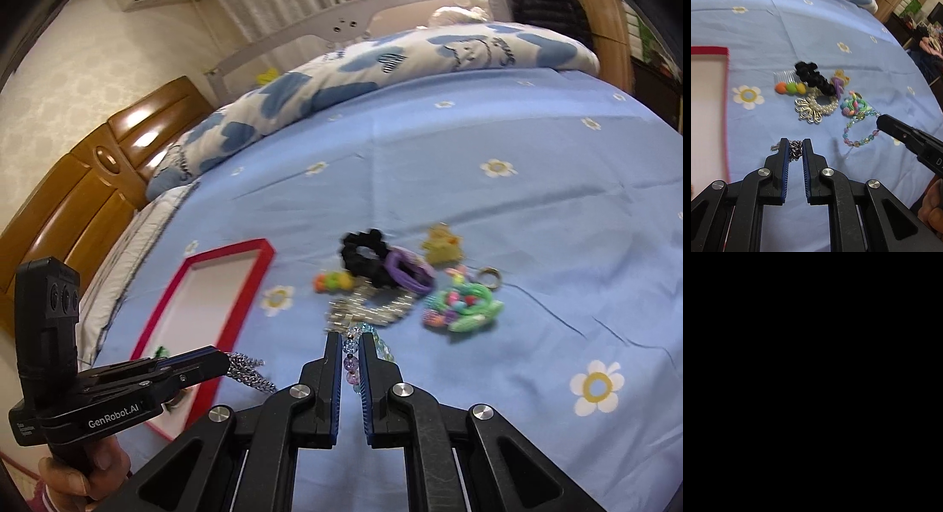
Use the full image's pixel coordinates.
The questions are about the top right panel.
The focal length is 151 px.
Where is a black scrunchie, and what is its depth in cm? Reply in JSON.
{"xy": [814, 77], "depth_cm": 25.3}
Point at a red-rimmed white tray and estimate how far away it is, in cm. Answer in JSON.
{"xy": [726, 100], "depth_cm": 19.8}
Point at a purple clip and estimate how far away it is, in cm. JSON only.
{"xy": [838, 85], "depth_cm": 25.4}
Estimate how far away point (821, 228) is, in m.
0.145
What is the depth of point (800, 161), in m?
0.195
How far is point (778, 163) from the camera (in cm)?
9.0
